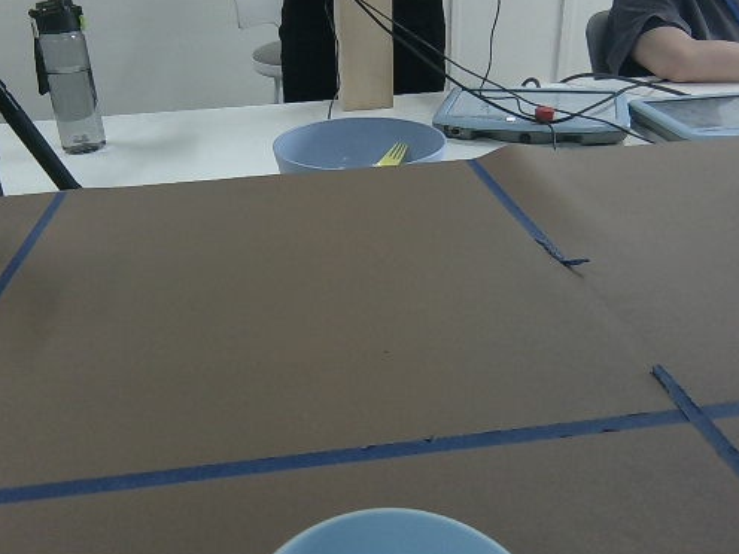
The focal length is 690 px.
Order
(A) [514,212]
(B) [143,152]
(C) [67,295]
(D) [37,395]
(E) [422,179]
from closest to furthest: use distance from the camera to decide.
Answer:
(D) [37,395] < (C) [67,295] < (A) [514,212] < (E) [422,179] < (B) [143,152]

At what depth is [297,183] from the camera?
65.1 centimetres

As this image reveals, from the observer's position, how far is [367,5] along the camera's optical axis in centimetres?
117.0

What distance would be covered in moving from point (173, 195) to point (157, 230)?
7.5cm

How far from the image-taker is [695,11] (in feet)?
4.719

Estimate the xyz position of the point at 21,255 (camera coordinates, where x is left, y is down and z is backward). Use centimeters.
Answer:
(27.2, -1.7, -53.2)

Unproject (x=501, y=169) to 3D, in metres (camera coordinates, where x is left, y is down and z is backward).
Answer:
(-0.125, -0.103, -0.662)

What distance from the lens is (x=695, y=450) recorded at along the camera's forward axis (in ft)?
1.092

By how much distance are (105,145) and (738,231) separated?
925 millimetres

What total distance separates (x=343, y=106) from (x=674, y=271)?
0.859 metres

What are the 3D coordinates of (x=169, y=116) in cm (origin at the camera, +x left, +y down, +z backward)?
(36.9, -29.5, -125.7)

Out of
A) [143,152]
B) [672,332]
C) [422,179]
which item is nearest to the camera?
[672,332]

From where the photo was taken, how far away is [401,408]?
14.31 inches

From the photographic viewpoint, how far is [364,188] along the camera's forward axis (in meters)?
0.639

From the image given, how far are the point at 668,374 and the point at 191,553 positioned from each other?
263mm

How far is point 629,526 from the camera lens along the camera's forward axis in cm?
29.5

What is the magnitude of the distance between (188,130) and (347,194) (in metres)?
0.644

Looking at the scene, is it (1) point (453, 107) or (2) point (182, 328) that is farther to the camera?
(1) point (453, 107)

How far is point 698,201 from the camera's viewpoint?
591 millimetres

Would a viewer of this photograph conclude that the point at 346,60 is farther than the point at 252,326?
Yes

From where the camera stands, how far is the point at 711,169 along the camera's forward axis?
0.655 meters

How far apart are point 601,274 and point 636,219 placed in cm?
10.4

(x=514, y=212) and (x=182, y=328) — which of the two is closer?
(x=182, y=328)
